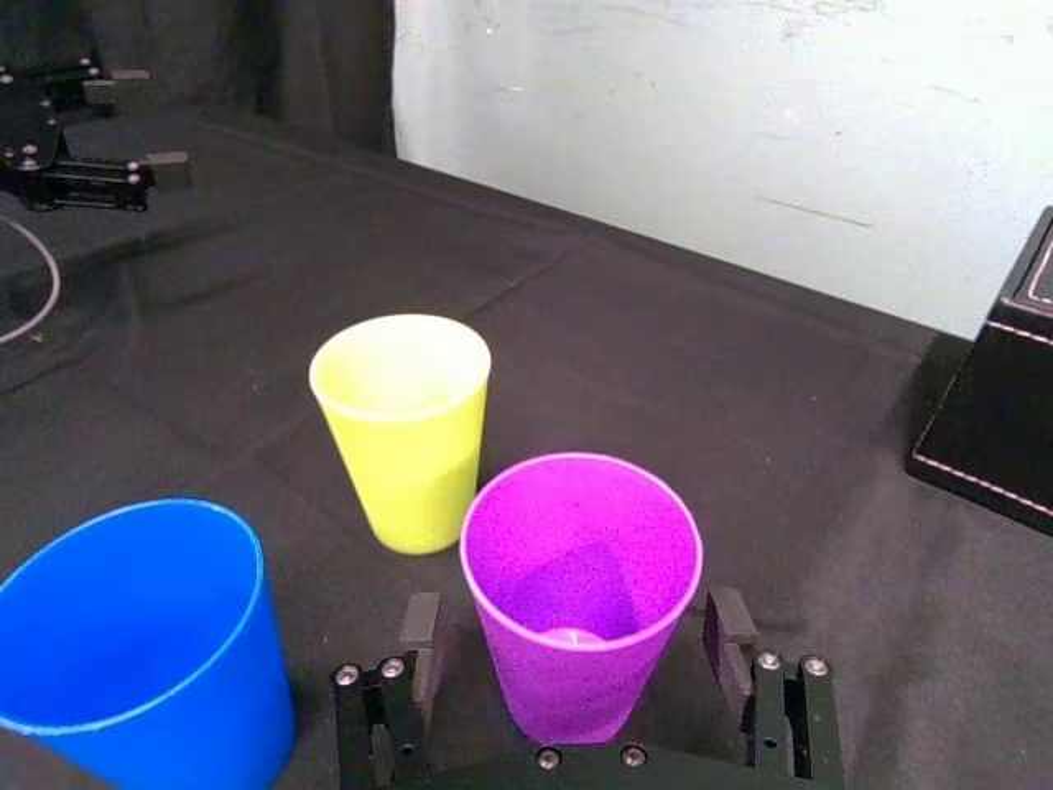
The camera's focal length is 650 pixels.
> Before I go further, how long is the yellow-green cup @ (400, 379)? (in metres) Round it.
0.09
